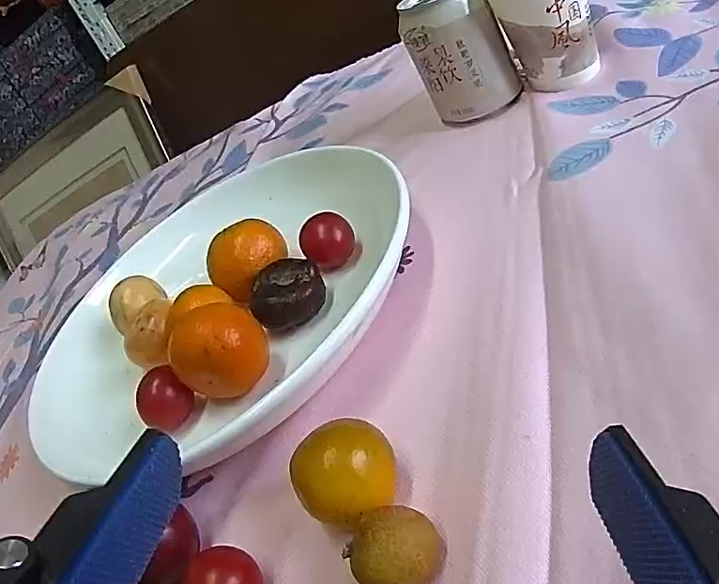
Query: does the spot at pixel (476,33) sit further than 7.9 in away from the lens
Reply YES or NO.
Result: YES
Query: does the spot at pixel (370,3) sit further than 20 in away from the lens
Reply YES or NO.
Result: YES
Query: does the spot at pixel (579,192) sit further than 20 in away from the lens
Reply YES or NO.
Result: NO
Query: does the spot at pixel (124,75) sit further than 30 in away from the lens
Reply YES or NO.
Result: YES
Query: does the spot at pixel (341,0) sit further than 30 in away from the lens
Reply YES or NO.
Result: YES
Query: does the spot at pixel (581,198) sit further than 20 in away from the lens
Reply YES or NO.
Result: NO
